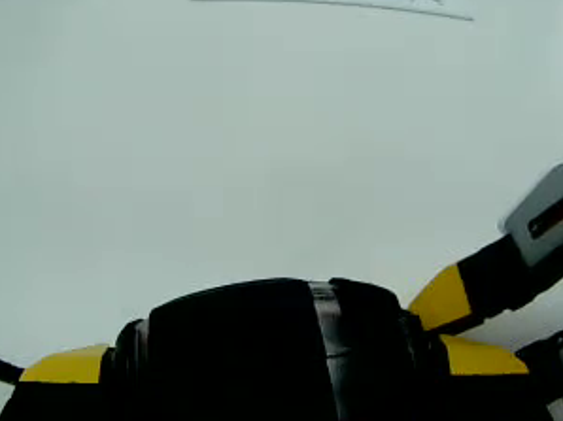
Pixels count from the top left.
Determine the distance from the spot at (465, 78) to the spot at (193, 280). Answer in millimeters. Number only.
261

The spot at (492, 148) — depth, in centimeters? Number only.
24.3

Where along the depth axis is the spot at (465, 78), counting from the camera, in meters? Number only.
0.289

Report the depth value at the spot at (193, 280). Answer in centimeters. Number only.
16.9

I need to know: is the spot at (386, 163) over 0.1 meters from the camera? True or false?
True.

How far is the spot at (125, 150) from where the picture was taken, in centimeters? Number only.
20.2

